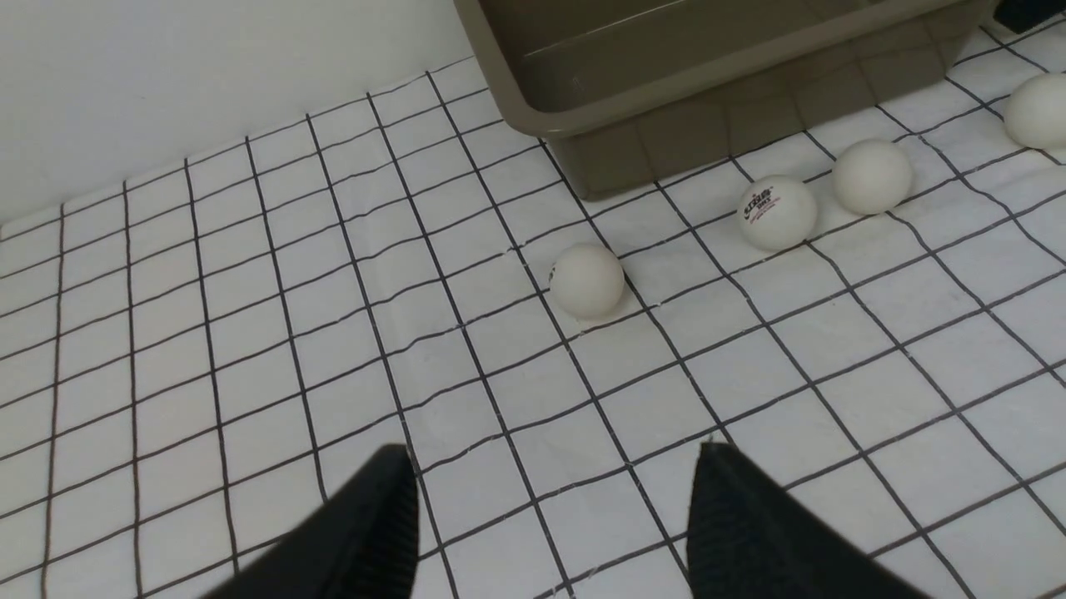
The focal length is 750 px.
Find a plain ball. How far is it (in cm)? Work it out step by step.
Pixel: (586, 279)
Edge pixels: (565, 311), (609, 251)
Span in the image = sqrt((609 - 565)^2 + (311 - 251)^2) = 74 px
Real span: about 3.9 cm
Distance = focal length * real span / span in the image = 750 * 3.9 / 74 = 39.5 cm
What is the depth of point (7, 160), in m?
0.515
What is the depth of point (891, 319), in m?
0.376
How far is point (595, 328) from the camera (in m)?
0.403
